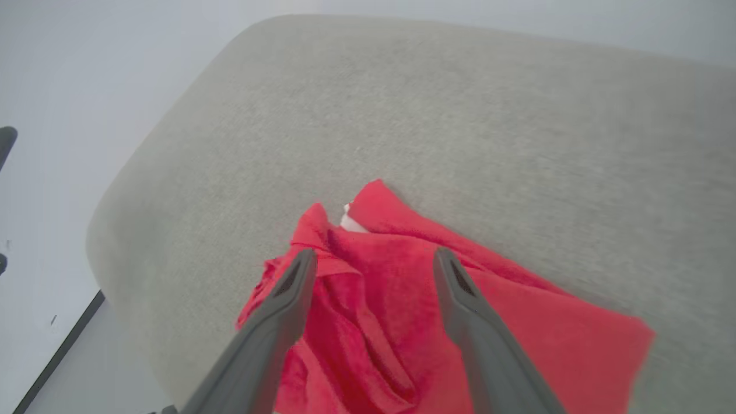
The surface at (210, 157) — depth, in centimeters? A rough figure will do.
approximately 35 cm
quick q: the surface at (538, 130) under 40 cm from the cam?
yes
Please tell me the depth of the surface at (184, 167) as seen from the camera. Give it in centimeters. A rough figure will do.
approximately 36 cm
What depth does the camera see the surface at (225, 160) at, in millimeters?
approximately 333 mm
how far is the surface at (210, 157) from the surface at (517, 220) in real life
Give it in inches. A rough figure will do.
approximately 13 in
